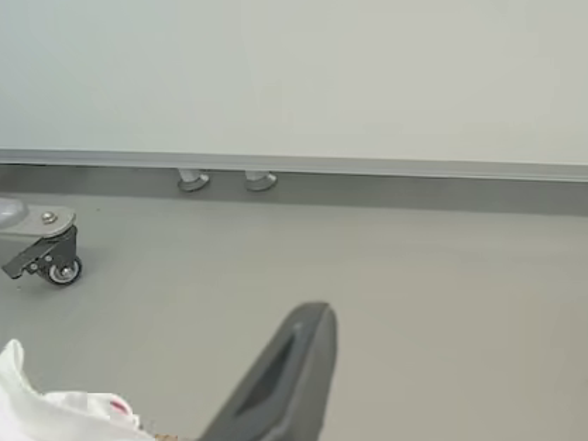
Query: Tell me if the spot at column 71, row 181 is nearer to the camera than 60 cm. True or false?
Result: False
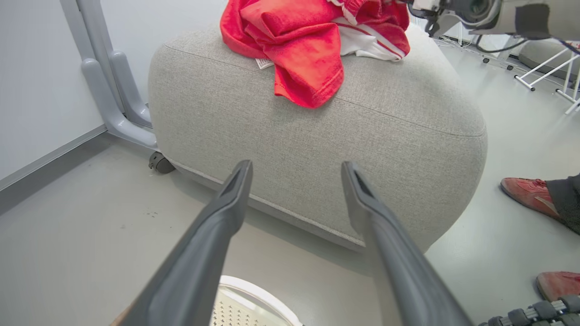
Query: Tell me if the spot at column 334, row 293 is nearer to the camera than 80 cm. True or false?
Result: True
